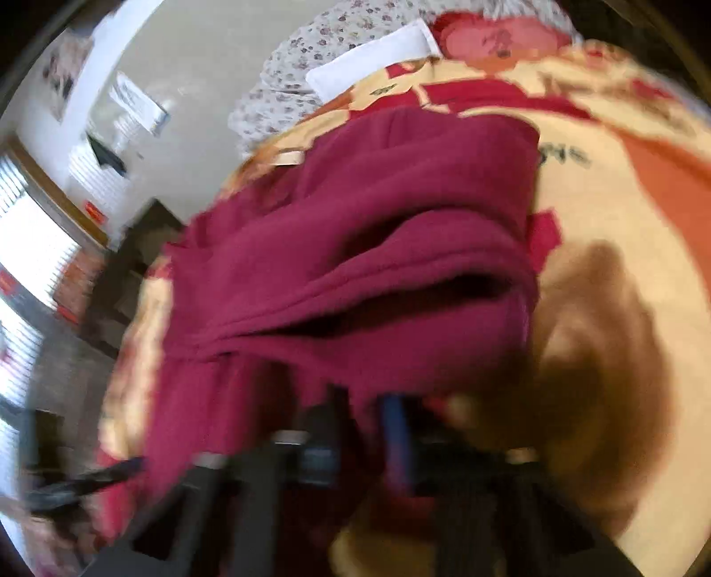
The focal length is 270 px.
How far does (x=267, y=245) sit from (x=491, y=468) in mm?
154

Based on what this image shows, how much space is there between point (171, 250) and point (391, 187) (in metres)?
0.314

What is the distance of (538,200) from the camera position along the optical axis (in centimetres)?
11.2

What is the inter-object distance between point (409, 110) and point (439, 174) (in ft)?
0.409

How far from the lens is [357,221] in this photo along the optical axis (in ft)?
0.335

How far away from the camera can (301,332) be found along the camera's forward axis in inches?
5.27

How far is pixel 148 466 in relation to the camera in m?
0.185

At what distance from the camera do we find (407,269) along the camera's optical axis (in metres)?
0.084

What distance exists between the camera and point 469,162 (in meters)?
0.084

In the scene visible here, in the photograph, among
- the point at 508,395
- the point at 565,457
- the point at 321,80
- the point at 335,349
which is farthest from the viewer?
the point at 321,80

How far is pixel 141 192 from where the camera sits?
50.98 inches

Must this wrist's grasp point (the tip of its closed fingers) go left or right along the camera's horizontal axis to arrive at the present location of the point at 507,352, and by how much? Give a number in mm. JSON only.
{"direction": "right", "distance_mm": 46}

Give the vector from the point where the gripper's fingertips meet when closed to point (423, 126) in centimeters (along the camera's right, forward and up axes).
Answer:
(4.4, 2.1, 16.4)

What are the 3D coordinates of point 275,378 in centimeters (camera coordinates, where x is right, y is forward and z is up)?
(-4.6, 14.7, -3.6)

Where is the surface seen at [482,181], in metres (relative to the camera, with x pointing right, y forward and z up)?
(0.044, 0.082, 0.047)

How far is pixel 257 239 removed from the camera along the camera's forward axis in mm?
166

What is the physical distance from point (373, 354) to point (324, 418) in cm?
3.2

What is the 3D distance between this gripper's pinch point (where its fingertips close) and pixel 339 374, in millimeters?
19

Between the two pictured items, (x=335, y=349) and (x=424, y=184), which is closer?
(x=424, y=184)

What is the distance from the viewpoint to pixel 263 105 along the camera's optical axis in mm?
720

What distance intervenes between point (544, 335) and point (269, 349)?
0.135 meters

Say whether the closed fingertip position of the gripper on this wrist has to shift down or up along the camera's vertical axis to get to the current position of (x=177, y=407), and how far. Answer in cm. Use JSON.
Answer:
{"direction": "down", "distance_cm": 5.0}

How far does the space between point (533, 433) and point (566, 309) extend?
52 mm

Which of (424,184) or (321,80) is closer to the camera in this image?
(424,184)

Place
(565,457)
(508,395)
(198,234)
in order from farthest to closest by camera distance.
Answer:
1. (198,234)
2. (508,395)
3. (565,457)

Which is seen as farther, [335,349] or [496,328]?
[335,349]

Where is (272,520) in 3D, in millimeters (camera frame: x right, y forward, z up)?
(-19, 46, -46)
